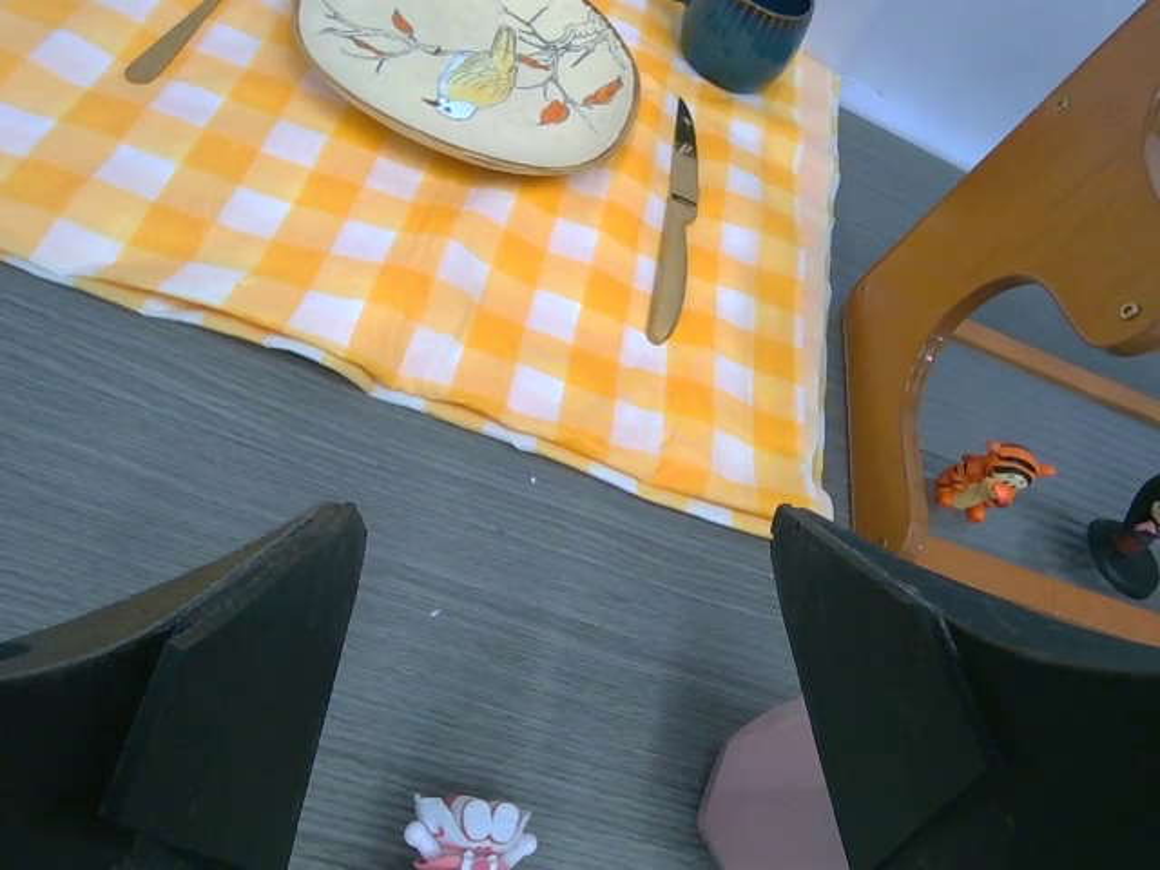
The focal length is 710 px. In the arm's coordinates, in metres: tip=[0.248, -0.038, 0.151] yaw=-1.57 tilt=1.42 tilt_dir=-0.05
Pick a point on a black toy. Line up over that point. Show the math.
Black toy: pixel (1117, 544)
Spot straight below the gripper: (442, 671)
Offset right in the image ≈ 0.356 m
Offset up in the image ≈ 0.086 m
Image right, in the arm's axes = (cos(yaw), sin(yaw)) = (cos(-1.57), sin(-1.57)) = (0.001, -1.000)
Image up, in the arm's axes = (-sin(yaw), cos(yaw)) = (1.000, 0.001)
Move = offset right × image right + offset up × image up = 0.356 × (0.001, -1.000) + 0.086 × (1.000, 0.001) = (0.086, -0.356) m
Goal = tip + move = (0.248, -0.038) + (0.086, -0.356) = (0.334, -0.394) m
Length of the move = √(0.086² + (-0.356)²) = 0.366 m
Already lined up (within 0.02 m)? 0.366 ≥ 0.02, so no
